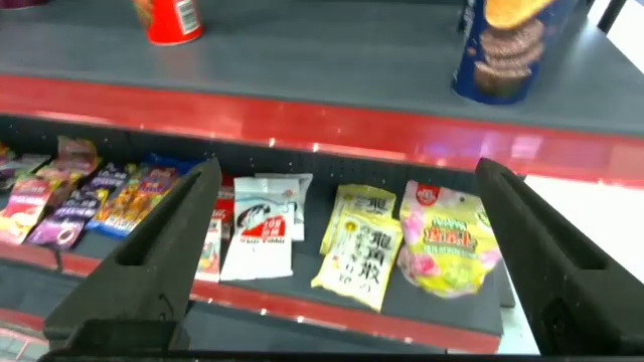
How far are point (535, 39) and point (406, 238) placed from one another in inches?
15.68

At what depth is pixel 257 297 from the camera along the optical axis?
2.083 feet

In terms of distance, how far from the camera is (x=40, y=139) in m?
0.929

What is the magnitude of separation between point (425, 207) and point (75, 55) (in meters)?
0.517

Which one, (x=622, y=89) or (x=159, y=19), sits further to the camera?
(x=159, y=19)

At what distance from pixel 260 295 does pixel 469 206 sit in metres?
0.407

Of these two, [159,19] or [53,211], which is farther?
[53,211]

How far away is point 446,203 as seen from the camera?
1.736ft

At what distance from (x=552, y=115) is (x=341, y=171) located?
533mm

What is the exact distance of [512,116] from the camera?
0.271 metres

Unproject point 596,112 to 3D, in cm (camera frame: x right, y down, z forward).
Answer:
(22.8, -5.8, 27.6)

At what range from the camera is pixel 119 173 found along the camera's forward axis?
83.8 cm

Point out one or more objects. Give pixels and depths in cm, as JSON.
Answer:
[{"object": "snack bags", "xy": [351, 246], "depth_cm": 66.0}]

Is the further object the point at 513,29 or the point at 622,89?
the point at 622,89

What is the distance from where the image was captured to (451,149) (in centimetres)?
28.5

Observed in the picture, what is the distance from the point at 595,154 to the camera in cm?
26.8

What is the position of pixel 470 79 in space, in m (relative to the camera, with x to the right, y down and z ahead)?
(0.125, -0.086, 0.280)

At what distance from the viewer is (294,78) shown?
0.327 meters
